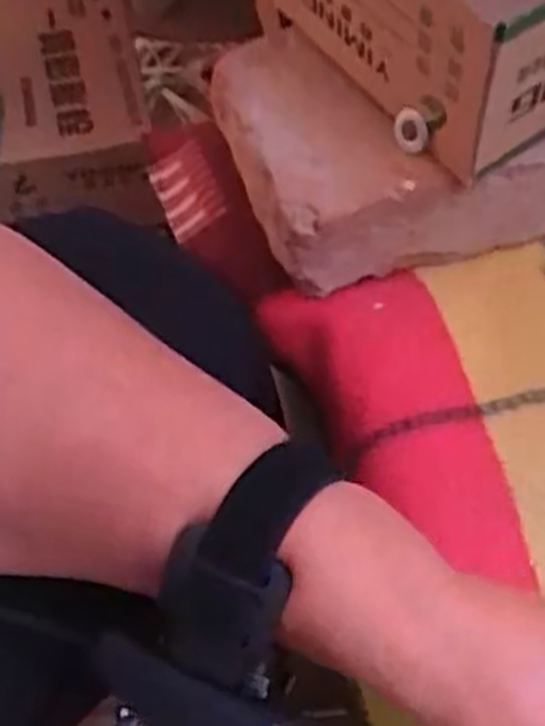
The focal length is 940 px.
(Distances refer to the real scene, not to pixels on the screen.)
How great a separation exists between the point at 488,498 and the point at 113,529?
0.156 m

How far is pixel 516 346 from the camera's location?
0.397 m

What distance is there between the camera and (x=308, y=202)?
385mm

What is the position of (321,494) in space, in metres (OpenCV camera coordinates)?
(0.014, 0.038, 0.265)

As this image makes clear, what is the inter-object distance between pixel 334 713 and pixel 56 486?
1.098 feet

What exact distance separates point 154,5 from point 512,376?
2.640 feet

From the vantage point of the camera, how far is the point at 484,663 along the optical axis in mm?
233

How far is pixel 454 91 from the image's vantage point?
35.7cm

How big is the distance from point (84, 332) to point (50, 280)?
0.030 metres

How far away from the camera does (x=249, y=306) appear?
0.440 metres

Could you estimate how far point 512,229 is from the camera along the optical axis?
427 mm

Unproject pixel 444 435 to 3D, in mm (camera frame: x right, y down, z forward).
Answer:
(70, 29, 374)

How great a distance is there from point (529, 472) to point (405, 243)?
11.2 cm

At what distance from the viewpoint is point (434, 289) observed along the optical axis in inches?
16.67

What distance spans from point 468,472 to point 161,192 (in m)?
0.227

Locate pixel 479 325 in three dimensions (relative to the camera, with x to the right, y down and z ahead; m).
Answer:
(0.090, -0.016, 0.402)

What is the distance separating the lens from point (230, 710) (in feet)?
0.910

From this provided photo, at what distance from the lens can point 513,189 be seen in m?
0.406
